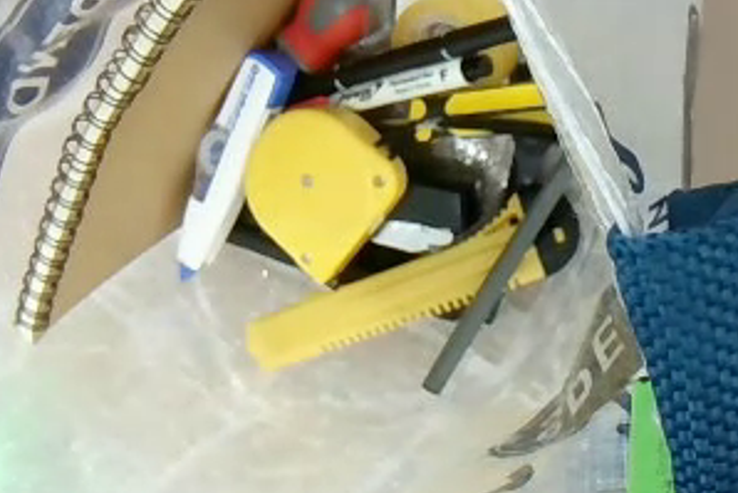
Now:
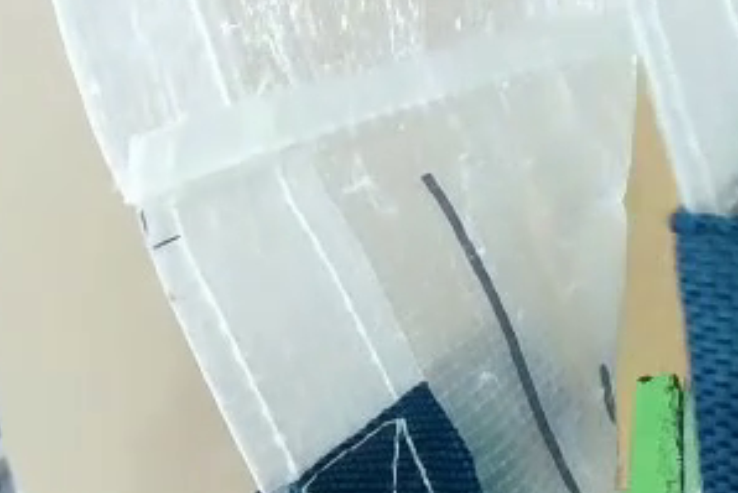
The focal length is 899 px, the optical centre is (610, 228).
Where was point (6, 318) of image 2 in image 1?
out of view
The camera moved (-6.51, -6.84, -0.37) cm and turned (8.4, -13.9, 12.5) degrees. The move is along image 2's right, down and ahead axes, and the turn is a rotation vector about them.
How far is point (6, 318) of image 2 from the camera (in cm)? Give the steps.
In image 1: out of view, so can't triangulate
Estimated depth ≈ 55.8 cm
